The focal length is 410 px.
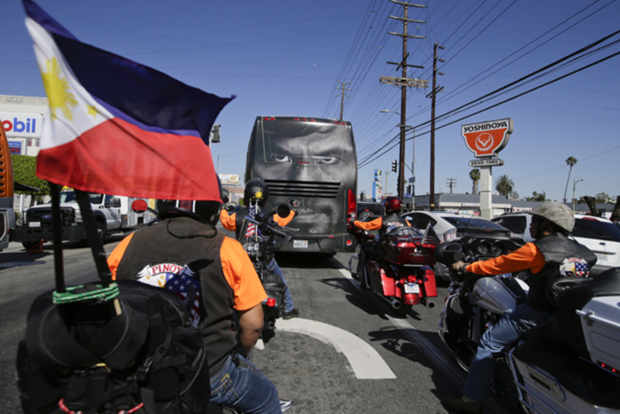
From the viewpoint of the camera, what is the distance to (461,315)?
3750 mm

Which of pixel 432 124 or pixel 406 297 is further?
pixel 432 124

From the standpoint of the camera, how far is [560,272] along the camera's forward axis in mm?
2764

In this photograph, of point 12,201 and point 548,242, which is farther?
point 12,201

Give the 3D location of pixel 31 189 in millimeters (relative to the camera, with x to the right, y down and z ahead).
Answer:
(-6659, -414, 9711)

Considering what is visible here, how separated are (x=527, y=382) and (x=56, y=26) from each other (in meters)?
3.10

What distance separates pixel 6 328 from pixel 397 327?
4723 mm

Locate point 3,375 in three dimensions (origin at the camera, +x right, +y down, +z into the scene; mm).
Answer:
(-2627, 1448, 3488)

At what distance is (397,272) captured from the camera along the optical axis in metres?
5.60

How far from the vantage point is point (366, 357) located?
14.0 ft

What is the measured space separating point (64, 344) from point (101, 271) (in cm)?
23

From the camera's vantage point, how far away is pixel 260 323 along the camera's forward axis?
2.08 metres

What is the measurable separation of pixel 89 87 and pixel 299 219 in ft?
26.9

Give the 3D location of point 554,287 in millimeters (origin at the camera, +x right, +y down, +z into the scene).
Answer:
(1592, 526, 2645)

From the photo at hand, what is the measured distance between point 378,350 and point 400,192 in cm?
2334

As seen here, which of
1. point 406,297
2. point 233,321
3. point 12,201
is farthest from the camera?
point 12,201

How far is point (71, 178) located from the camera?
1.40 meters

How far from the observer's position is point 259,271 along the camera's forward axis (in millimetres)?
4543

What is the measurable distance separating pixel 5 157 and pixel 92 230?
753 cm

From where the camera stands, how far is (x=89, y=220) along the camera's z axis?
130 cm

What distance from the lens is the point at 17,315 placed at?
5.37 m

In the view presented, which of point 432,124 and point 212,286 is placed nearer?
point 212,286

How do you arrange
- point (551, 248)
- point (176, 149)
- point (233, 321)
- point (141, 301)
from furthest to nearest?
point (551, 248) → point (233, 321) → point (176, 149) → point (141, 301)
